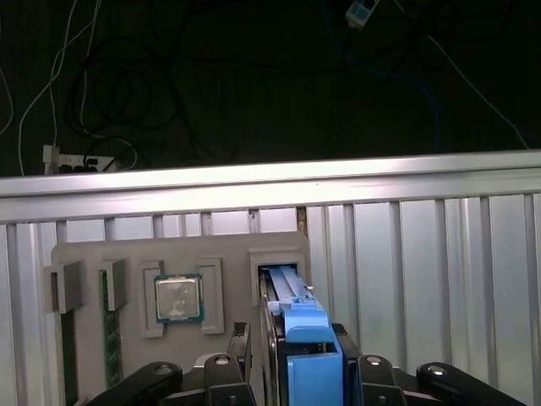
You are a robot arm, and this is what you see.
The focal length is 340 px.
Distance (the processor chip near x=177, y=299, the memory stick near x=109, y=337): 6 cm
the processor chip near x=177, y=299 span across: 4 cm
line length the disk near x=298, y=326 to the grey holder tray near x=227, y=253: 15 cm
the disk near x=298, y=326 distance from viewpoint: 12 cm
distance from camera to the processor chip near x=177, y=299: 26 cm
